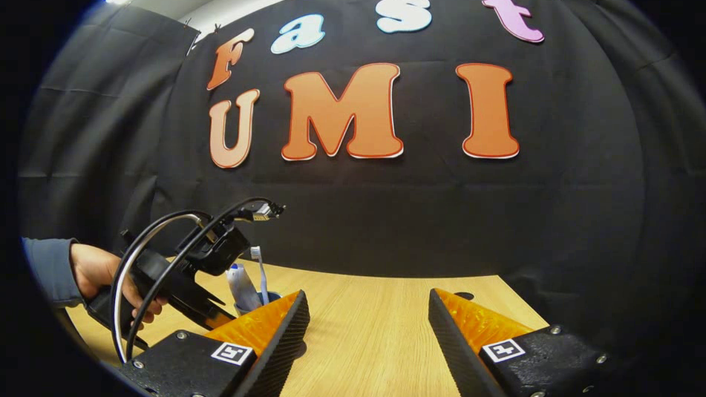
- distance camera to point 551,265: 435 mm
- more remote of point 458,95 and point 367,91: point 367,91
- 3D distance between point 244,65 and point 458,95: 778 mm
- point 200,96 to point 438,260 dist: 1145 mm
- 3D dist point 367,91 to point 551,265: 712 mm
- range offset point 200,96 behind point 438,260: 234 mm
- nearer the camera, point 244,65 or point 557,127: point 557,127
